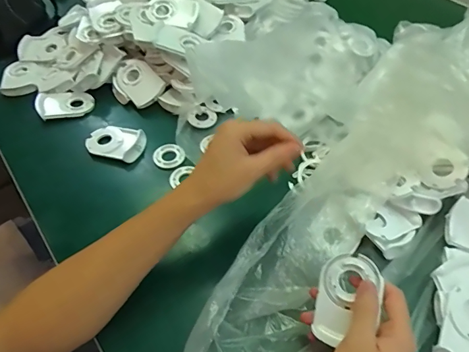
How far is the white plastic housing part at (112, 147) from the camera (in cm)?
57.5
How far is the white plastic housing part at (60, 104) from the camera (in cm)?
62.4
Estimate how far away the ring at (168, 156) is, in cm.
55.5
